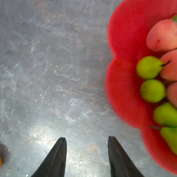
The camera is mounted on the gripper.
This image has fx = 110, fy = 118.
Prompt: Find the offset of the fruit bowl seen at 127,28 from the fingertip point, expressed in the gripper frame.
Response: Right by 0.06m; up by 0.08m; forward by 0.11m

